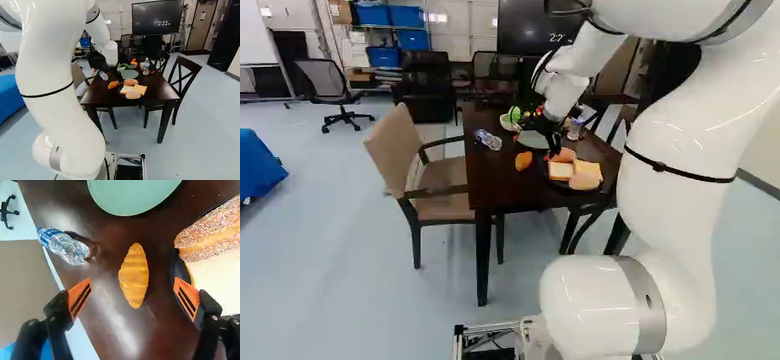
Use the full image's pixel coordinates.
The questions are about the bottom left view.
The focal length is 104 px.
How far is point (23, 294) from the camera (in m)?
0.460
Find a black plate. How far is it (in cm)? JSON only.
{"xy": [176, 268], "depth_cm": 20.5}
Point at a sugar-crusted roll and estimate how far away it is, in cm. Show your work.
Location: (222, 228)
Edge pixels: (214, 209), (237, 247)
Apparent size = sqrt((237 - 214)^2 + (247 - 209)^2) = 44 px
Physical size ≈ 5.8 cm
Depth = focal length * physical size / apparent size = 104 * 5.8 / 44 = 13.7 cm
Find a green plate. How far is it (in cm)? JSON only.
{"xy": [139, 181], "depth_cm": 22.9}
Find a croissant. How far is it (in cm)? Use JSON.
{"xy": [134, 275], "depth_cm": 20.6}
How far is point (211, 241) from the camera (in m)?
0.138
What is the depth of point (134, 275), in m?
0.206
